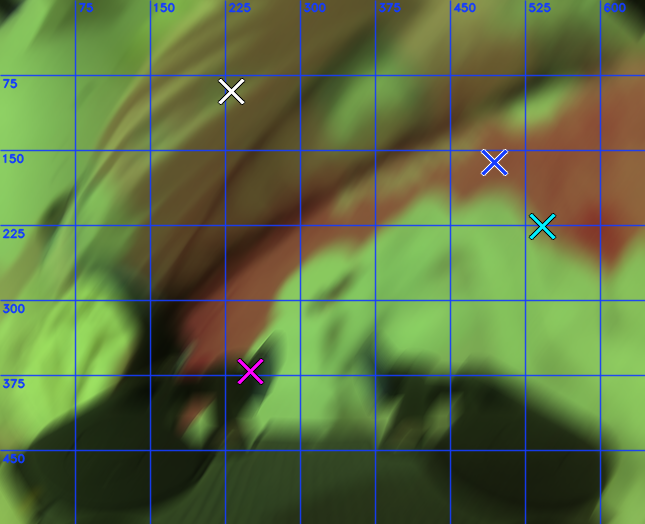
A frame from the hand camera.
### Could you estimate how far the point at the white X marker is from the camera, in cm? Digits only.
29.6

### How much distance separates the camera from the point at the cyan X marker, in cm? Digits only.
18.8

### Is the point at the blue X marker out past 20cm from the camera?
Yep.

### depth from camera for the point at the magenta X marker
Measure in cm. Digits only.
10.3

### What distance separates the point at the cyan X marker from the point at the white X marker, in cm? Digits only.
34.8

